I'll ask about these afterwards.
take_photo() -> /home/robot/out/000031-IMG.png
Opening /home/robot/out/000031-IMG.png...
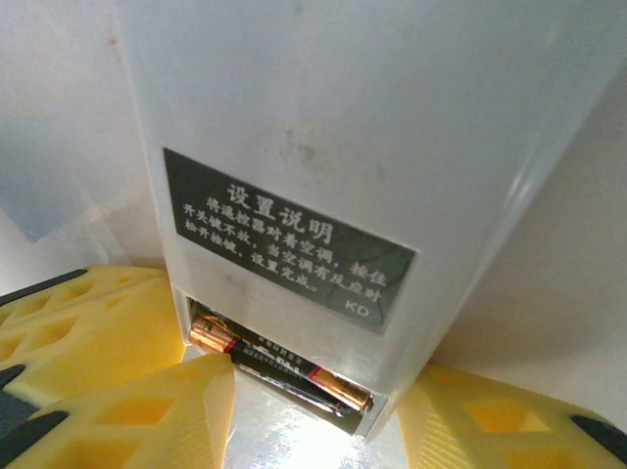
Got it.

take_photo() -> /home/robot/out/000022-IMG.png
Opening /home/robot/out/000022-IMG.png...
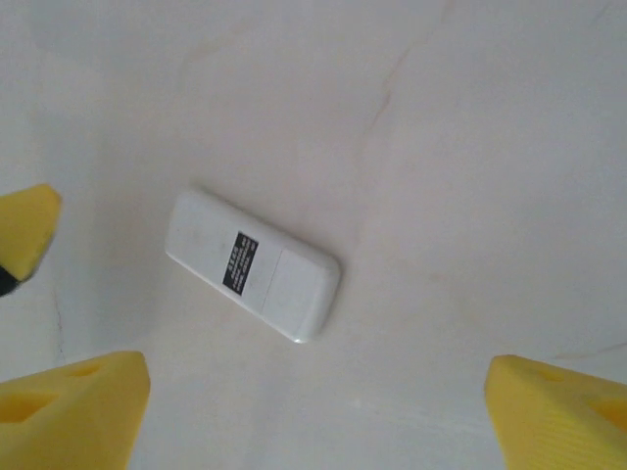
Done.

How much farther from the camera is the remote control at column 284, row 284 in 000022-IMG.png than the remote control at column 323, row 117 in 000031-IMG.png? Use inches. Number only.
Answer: 7.3
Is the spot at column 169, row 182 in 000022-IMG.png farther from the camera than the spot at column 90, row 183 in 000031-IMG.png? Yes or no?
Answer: Yes
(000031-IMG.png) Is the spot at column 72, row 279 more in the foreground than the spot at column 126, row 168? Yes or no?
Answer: No
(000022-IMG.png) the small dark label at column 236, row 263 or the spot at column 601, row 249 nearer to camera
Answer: spot at column 601, row 249
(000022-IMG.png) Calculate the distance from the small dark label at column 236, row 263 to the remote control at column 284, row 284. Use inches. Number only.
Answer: 1.5
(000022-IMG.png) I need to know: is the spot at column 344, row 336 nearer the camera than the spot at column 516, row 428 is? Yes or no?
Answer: No
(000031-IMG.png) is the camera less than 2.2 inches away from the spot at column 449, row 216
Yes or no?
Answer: Yes
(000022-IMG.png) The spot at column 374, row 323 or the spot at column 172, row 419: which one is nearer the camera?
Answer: spot at column 374, row 323
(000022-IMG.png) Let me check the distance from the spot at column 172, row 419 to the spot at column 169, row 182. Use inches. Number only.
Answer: 7.4
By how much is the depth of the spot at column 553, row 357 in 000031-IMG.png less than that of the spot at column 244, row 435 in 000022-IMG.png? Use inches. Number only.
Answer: 7.9
